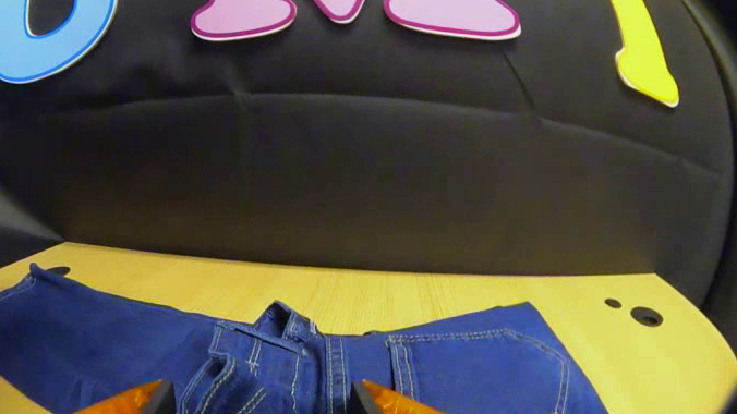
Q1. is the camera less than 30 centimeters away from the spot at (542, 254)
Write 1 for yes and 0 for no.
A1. 0

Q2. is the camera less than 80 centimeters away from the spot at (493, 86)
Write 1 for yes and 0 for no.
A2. 1

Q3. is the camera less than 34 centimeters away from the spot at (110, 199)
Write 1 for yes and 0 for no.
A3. 0

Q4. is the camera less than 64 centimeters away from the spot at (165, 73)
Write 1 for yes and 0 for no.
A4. 1

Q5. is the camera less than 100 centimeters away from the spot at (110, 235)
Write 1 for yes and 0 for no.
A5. 1

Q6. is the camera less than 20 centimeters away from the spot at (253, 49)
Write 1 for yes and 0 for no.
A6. 0

